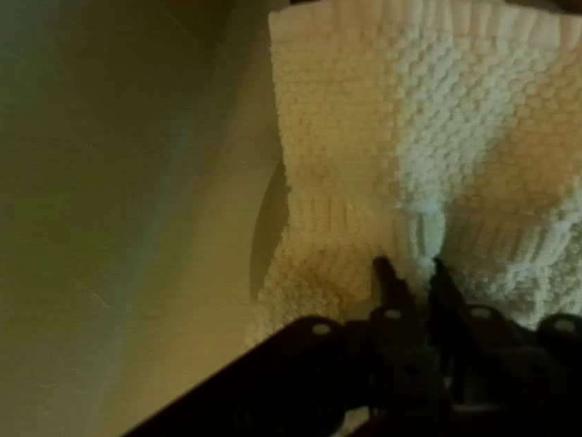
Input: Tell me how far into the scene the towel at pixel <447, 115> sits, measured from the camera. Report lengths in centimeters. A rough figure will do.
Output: Depth: 15 centimeters.
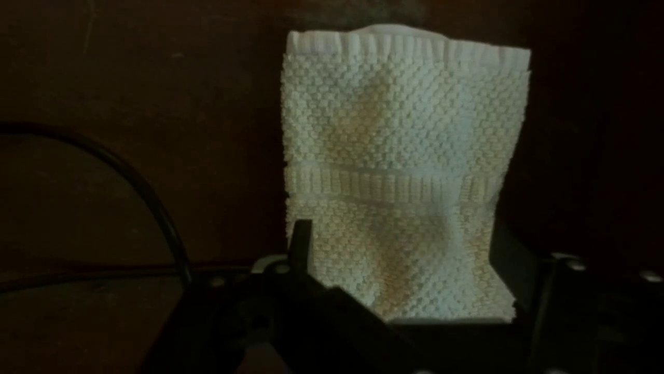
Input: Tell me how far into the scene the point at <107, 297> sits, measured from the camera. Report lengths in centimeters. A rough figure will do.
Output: Depth: 20 centimeters.
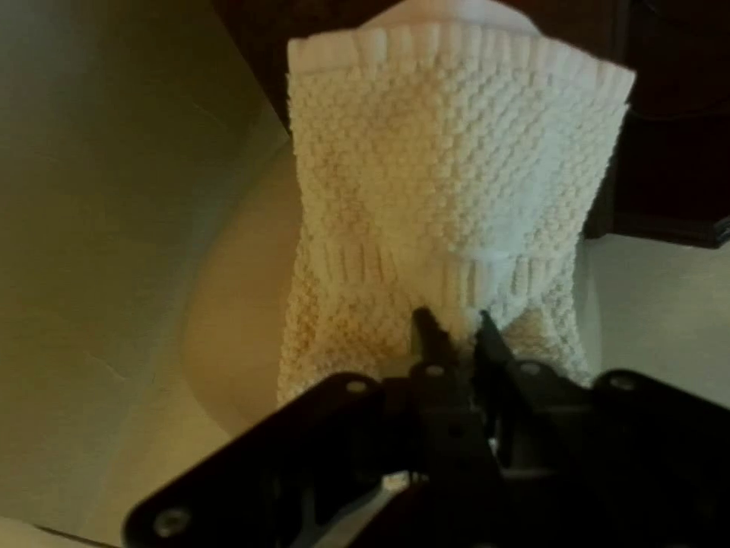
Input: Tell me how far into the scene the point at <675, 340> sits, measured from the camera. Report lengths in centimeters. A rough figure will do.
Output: Depth: 44 centimeters.
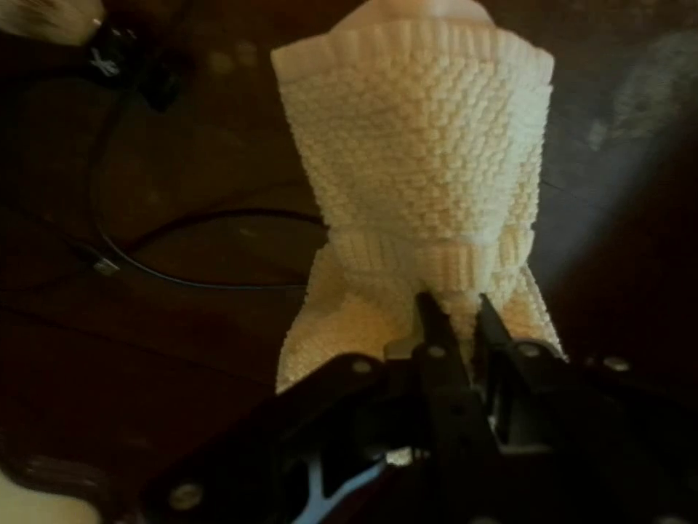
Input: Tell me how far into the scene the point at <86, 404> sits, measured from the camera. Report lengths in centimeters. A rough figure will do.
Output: Depth: 38 centimeters.
